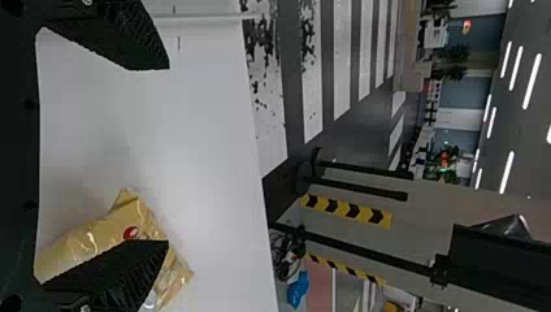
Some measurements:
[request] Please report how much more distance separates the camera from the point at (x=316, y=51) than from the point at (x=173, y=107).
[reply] 2.11 m
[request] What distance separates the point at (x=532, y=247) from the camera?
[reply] 1.22 m
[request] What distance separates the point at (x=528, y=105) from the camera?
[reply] 6.48 m
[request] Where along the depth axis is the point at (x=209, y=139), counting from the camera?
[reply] 0.44 m
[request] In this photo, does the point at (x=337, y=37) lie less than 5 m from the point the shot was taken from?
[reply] yes
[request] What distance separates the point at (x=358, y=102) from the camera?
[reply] 3.83 m
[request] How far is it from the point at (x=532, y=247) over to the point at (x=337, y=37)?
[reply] 2.34 m
